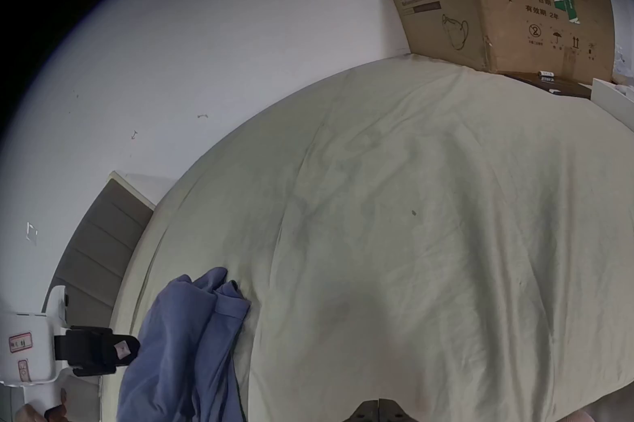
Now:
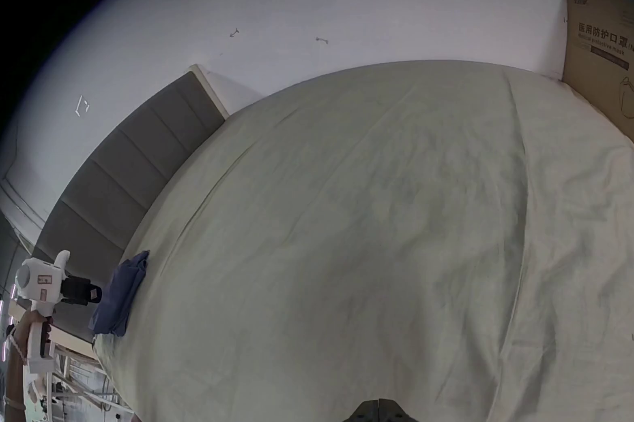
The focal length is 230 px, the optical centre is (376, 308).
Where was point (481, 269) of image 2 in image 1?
[260, 243]
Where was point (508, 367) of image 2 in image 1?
[271, 294]
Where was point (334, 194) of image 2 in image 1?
[200, 242]
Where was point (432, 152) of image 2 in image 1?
[252, 182]
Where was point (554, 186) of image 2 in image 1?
[333, 151]
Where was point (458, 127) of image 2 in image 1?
[276, 151]
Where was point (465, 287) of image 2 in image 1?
[250, 259]
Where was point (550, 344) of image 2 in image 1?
[303, 264]
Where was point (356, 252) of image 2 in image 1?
[205, 271]
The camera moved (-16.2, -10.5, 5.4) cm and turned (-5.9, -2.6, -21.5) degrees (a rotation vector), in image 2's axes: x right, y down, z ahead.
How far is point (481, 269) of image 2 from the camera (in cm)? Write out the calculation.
Match in image 1: (260, 243)
Lens distortion: too large to triangulate
Depth ~ 17.0 cm
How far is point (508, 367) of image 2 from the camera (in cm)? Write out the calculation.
Match in image 1: (271, 294)
Lens distortion: too large to triangulate
Depth ~ 14.0 cm
